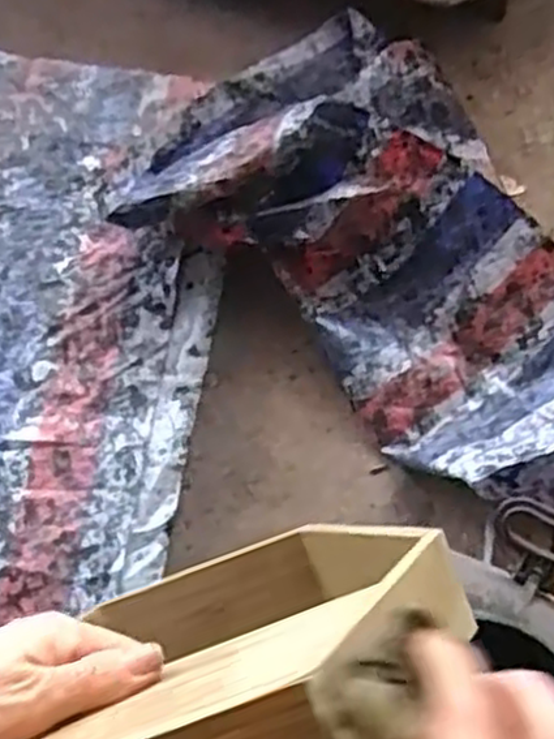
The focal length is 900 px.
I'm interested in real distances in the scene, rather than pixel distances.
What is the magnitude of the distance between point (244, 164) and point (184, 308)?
237 mm

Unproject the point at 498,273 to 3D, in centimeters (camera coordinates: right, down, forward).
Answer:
(32.0, -13.8, 128.6)

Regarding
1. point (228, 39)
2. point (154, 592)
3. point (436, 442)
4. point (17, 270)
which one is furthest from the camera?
point (228, 39)

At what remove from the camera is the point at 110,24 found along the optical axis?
60.56 inches

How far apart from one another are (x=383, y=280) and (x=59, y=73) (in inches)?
25.67

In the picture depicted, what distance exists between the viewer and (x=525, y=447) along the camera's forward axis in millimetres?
1132

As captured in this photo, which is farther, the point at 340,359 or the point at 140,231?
the point at 140,231

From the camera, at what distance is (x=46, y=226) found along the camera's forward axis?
4.658ft

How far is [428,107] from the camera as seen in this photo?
1.442 meters

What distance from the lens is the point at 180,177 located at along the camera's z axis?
1290 mm

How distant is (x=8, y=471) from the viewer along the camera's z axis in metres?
1.251

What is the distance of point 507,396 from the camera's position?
4.125 feet

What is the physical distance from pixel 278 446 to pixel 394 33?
2.496ft

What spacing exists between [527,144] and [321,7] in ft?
1.350

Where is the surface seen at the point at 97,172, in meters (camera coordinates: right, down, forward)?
(-0.277, -0.304, 1.437)

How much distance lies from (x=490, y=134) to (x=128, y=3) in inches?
25.02

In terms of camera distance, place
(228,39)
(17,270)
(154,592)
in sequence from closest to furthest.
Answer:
(154,592)
(17,270)
(228,39)

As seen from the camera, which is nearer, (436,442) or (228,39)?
(436,442)

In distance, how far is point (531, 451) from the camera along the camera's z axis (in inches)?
44.06

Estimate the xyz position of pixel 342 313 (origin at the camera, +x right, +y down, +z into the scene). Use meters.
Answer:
(0.097, -0.081, 1.318)

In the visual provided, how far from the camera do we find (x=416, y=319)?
4.335ft

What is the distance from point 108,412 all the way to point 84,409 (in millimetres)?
35

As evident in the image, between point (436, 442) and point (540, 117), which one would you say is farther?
point (540, 117)
